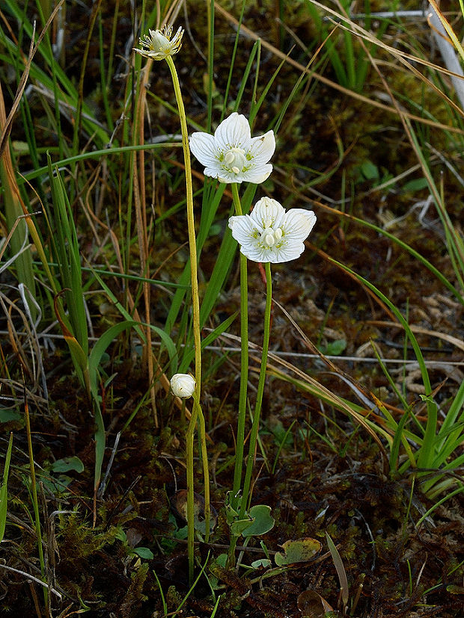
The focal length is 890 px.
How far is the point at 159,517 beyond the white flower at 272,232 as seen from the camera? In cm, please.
Looks like 5.8 centimeters.
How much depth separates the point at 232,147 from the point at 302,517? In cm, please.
Something like 6.0 centimeters.
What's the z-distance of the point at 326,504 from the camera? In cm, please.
Approximately 36.1 centimeters.
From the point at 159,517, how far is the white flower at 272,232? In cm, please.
My estimate is 12.7 centimeters.
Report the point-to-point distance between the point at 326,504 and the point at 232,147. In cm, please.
15.5 centimeters
